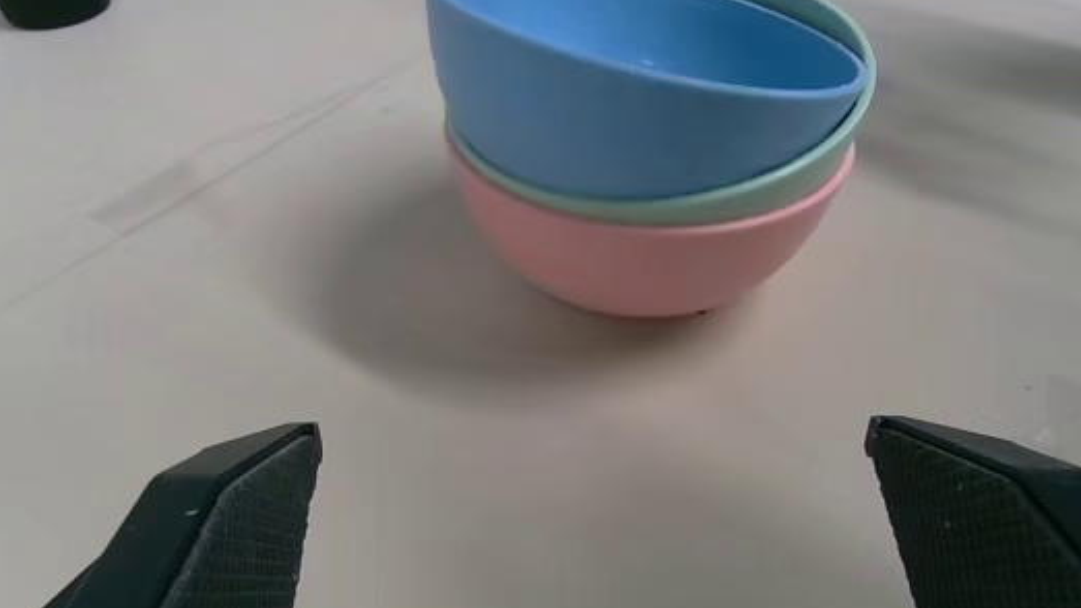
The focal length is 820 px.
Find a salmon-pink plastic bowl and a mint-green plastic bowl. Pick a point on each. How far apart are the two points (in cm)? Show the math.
Salmon-pink plastic bowl: pixel (647, 271), depth ~ 24.3 cm
Mint-green plastic bowl: pixel (802, 176), depth ~ 22.6 cm
Gap in the image plane ~ 4.7 cm
Depth gap = 24.3 - 22.6 = 1.7 cm
Straight-line distance = sqrt(gap in the image plane**2 + depth gap**2) = sqrt(4.7**2 + 1.7**2) = 5.0 cm
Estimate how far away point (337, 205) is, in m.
0.350
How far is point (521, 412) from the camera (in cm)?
26.4
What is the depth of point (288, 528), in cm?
9.1
